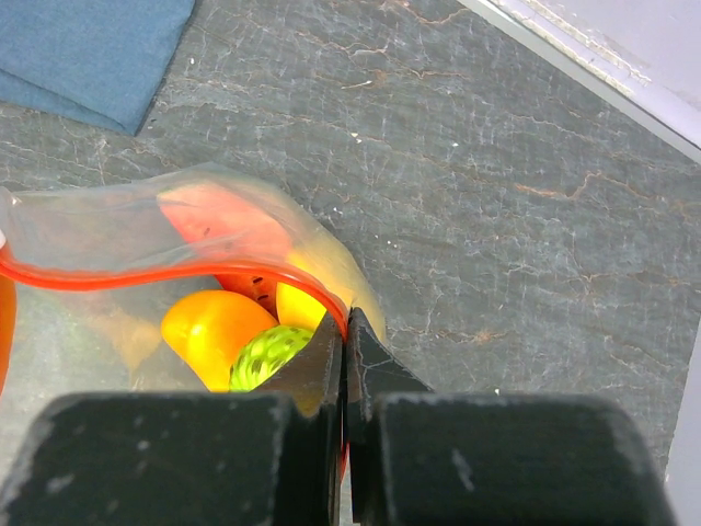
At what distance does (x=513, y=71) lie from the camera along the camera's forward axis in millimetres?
481

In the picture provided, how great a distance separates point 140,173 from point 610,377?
1.691 ft

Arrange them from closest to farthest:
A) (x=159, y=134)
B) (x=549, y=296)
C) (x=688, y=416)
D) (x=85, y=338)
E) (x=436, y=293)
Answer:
(x=85, y=338) < (x=159, y=134) < (x=436, y=293) < (x=549, y=296) < (x=688, y=416)

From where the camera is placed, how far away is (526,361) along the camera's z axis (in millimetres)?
438

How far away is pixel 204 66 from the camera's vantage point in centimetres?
38.6

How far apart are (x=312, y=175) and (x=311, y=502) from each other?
14.34 inches

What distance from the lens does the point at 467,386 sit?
416 mm

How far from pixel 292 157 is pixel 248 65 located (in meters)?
0.096

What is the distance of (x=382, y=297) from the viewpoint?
0.405 m

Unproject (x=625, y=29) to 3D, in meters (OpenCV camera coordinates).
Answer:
(0.313, -0.268, 0.481)

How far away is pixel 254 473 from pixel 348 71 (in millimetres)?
446

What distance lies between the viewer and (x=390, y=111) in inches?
17.02

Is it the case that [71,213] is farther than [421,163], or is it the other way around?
[421,163]

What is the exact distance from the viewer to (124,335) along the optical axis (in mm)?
341

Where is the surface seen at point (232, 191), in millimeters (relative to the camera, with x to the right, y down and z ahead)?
(-102, -64, 371)

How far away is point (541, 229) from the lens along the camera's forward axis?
1.523 feet

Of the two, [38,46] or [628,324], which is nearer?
[38,46]
